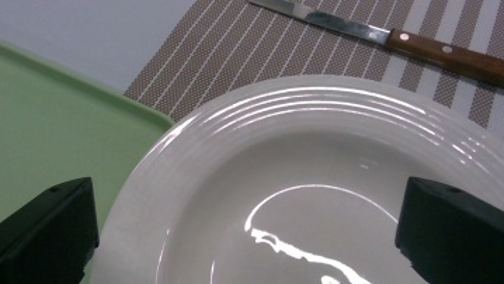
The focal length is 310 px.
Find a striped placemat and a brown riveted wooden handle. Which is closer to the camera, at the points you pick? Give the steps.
Striped placemat: at (235, 45), depth ~ 22.2 cm
Brown riveted wooden handle: at (489, 69), depth ~ 19.2 cm
Depths: 19.2 < 22.2
Closer to the camera: brown riveted wooden handle
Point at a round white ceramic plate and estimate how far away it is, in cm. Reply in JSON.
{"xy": [247, 250], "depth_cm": 15.6}
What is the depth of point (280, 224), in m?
0.16
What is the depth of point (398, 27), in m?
0.22
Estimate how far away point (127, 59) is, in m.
0.22
